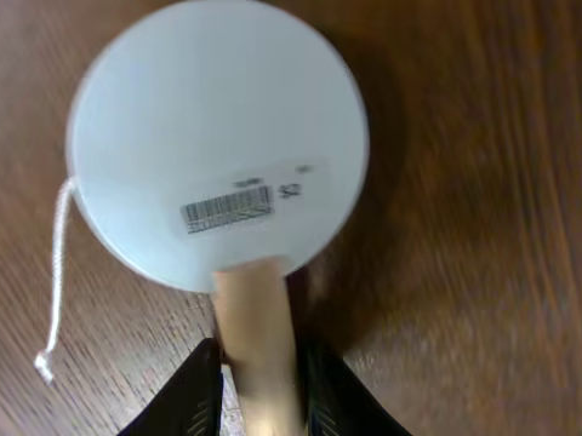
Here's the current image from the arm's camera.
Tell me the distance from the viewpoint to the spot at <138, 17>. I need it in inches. Approximately 3.0 inches.
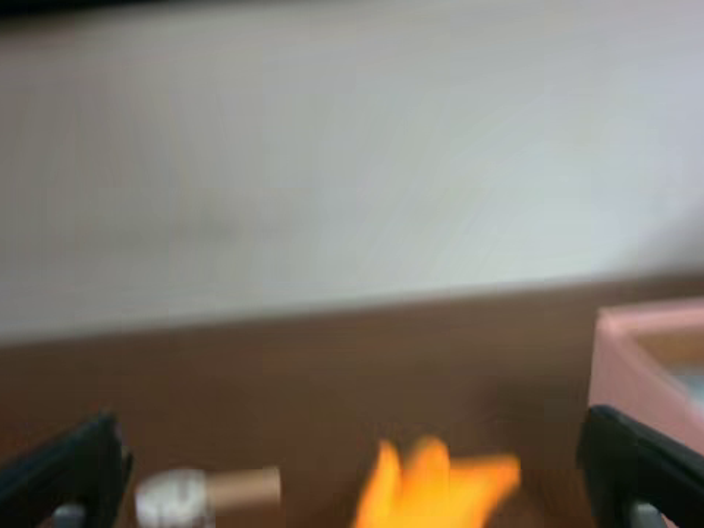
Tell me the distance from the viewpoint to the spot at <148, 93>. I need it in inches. Approximately 21.9 inches.
